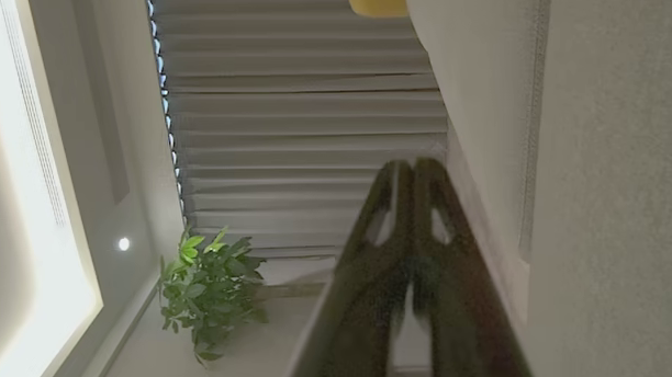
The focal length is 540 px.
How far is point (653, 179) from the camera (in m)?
0.220
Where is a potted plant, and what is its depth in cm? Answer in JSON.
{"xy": [212, 277], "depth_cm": 338.8}
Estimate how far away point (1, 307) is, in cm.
272.3
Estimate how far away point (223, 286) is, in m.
3.430
